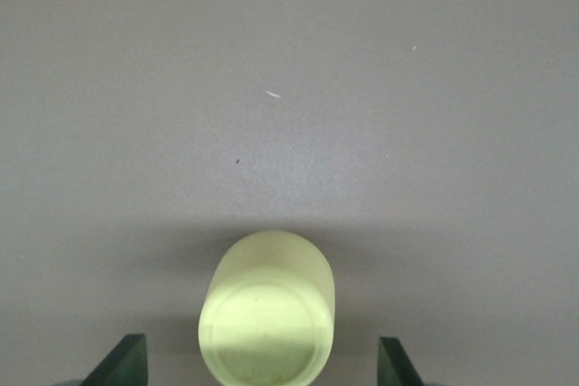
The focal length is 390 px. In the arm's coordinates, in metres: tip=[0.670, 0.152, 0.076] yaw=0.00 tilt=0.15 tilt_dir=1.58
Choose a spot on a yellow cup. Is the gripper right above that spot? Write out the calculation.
Yellow cup: at (267, 313)
Where the gripper would land: (266, 346)
Gap right in the picture ≈ 0.001 m
Gap up in the picture ≈ 0.015 m
Picture right, in the arm's axes = (cos(yaw), sin(yaw)) = (cos(0.00), sin(0.00)) = (1.000, 0.000)
Picture up, in the arm's axes = (-sin(yaw), cos(yaw)) = (0.000, 1.000)
Move = gap right × picture right + gap up × picture up = 0.001 × (1.000, 0.000) + 0.015 × (0.000, 1.000) = (0.001, 0.015) m
New position = tip + move = (0.670, 0.152) + (0.001, 0.015) = (0.671, 0.167) m
Length of the move = √(0.001² + 0.015²) = 0.015 m
Lined up (within 0.02 m)? 0.015 < 0.02, so yes
